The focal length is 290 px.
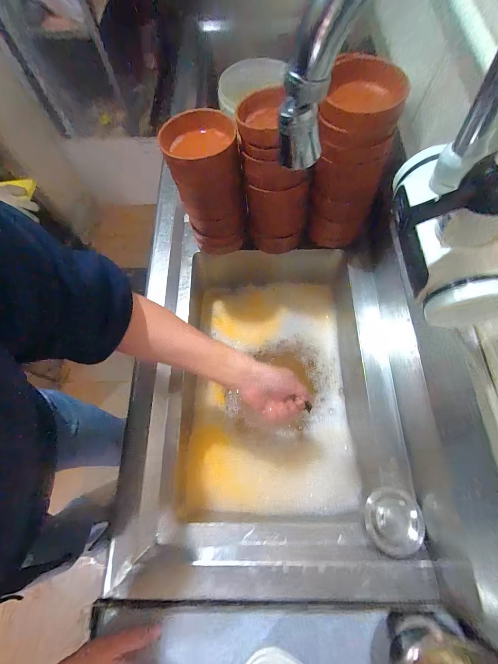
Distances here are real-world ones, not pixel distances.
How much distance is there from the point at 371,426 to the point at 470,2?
67.0 centimetres

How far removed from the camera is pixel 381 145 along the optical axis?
401 mm

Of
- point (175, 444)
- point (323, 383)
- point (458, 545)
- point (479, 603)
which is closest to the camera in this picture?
point (479, 603)

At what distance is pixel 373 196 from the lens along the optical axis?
19.66 inches

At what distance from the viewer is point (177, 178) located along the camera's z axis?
46.5 cm

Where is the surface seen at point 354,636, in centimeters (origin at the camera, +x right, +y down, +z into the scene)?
(13.8, 39.7, 37.4)

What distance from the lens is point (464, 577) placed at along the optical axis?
0.39 metres

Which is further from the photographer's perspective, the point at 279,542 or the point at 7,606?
the point at 7,606

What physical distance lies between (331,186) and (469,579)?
0.59 meters

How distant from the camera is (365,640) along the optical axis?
37.3 cm

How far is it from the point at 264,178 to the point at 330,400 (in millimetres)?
479

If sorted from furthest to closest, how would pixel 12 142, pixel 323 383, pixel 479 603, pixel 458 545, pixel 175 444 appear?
pixel 12 142 > pixel 323 383 > pixel 175 444 > pixel 458 545 > pixel 479 603

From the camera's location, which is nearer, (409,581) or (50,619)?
(409,581)

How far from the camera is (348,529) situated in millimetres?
439

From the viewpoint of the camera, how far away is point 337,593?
1.280ft

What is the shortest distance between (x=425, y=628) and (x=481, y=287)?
451mm

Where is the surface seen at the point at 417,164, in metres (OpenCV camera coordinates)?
(0.159, -0.158, 0.272)

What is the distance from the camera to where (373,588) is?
1.285 ft

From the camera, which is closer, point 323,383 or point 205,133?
point 205,133

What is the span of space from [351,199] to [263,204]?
0.15m

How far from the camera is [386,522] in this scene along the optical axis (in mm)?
429

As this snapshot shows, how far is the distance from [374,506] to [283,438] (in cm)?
21.8

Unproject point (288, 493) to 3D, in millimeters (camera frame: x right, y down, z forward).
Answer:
(75, 308, 549)
